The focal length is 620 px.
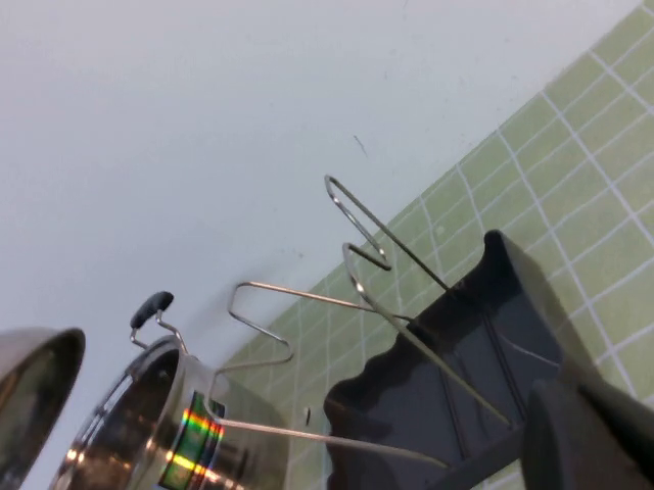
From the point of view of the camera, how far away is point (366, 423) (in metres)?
0.470

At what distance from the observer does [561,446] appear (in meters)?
0.091

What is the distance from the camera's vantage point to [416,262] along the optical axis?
531mm

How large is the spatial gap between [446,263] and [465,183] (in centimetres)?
8.5

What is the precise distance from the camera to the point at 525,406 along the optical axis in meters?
0.363

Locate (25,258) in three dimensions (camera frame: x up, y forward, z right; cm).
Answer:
(0.0, 66.1, -31.7)

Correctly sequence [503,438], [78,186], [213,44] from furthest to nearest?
1. [78,186]
2. [213,44]
3. [503,438]

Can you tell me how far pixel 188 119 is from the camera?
0.552 metres

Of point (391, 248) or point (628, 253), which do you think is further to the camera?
point (391, 248)

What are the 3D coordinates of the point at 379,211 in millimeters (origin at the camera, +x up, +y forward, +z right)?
(46, 610, 54)

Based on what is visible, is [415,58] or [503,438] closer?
[503,438]

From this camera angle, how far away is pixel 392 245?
57.8cm

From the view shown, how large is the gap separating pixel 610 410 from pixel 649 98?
391 millimetres

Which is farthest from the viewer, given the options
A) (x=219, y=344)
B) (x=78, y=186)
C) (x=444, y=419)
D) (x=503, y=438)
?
(x=219, y=344)

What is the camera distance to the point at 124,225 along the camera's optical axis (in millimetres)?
630

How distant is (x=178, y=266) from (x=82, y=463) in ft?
0.707

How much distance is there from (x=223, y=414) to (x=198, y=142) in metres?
0.243

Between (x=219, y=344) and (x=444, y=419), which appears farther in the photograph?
(x=219, y=344)

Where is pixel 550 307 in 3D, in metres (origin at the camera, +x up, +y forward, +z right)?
(-0.030, 0.386, 0.140)

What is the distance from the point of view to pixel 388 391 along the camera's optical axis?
46.8 centimetres

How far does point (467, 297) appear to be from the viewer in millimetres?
439

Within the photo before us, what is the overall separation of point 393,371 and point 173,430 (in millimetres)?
172

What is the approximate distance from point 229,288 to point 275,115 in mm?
220
